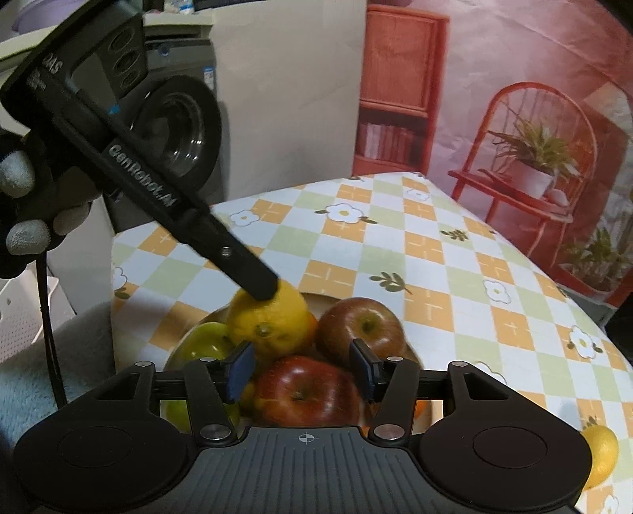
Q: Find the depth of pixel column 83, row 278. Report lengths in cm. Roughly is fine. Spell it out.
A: seventy-nine centimetres
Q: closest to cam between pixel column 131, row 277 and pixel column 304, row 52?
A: pixel column 131, row 277
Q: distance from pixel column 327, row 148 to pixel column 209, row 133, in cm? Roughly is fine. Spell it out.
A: forty-seven centimetres
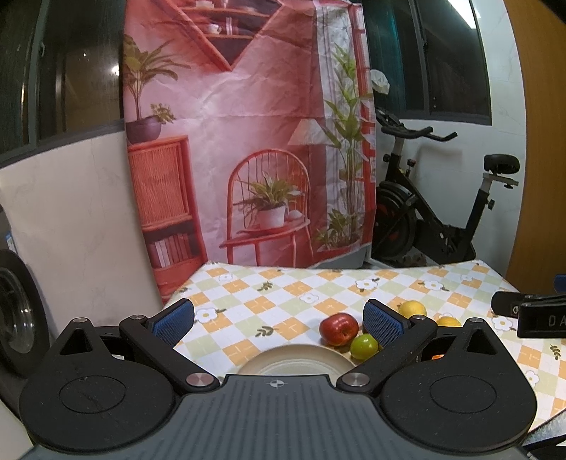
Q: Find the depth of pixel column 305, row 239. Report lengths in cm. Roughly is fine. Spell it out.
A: one hundred twenty-eight centimetres
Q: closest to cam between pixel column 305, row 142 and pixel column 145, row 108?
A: pixel column 145, row 108
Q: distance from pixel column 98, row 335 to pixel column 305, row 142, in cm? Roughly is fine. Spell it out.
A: one hundred seventeen centimetres
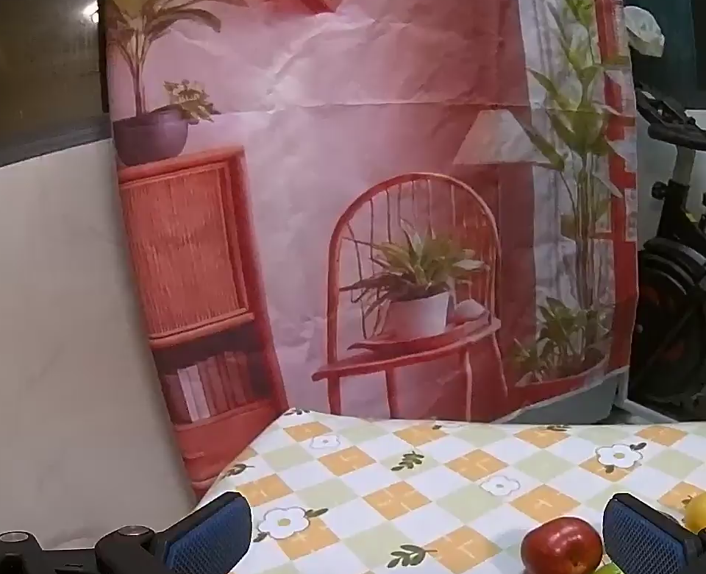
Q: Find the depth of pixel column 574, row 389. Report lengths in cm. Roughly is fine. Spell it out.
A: one hundred thirty-seven centimetres
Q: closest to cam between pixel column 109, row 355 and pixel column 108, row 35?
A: pixel column 108, row 35
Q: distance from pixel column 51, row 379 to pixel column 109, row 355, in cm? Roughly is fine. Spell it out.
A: fifteen centimetres
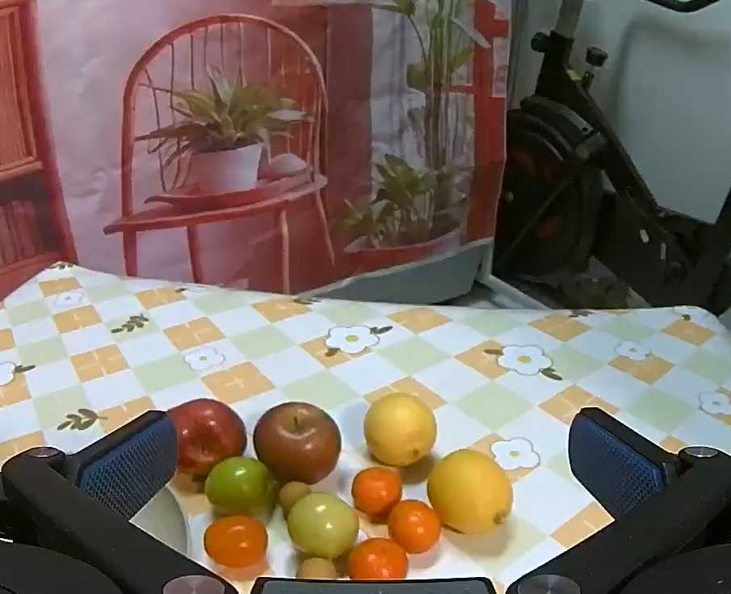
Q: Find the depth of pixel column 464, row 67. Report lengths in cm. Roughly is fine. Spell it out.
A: one hundred thirty centimetres
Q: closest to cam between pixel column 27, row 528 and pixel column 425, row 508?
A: pixel column 27, row 528
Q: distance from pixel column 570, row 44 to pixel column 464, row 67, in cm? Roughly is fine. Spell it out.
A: twenty-nine centimetres
